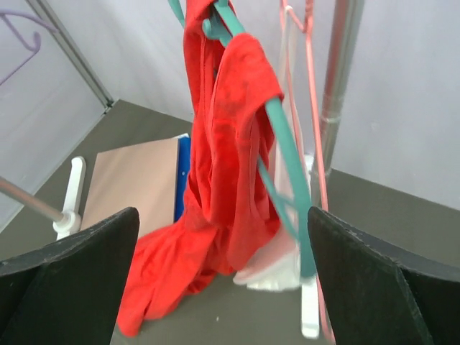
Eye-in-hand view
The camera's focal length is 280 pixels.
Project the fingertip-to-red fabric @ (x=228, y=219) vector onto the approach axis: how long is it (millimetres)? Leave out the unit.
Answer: 88
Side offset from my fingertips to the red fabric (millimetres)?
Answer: right 3
